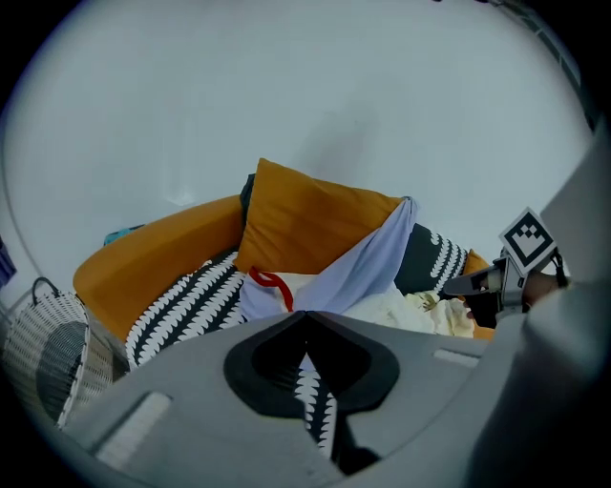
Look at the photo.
[request] What distance separates the point at (235, 239) from the point at (369, 255) in centimeters?
[reply] 47.2 centimeters
[request] Work out how far the point at (369, 255) is from the camera's viewpoint. Measure in centimeters.
[reply] 35.2 centimeters
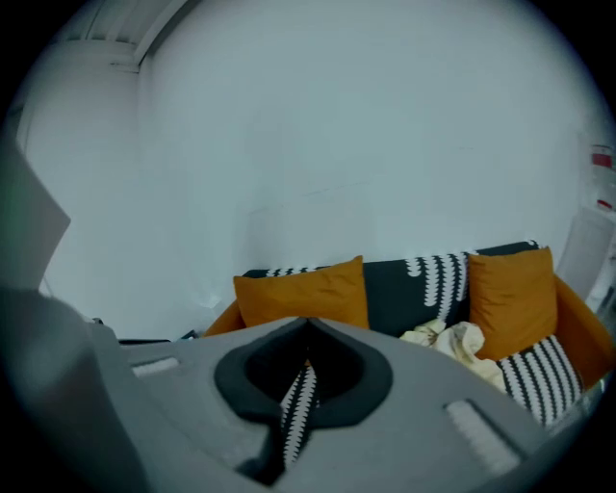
[request] What distance separates the point at (236, 200) from the point at (191, 171) in centimeters?
[reply] 35.9 centimeters
[request] Work out how far the point at (175, 204) is from the camera's viewpoint. Measure in centimeters.
[reply] 73.4 centimeters
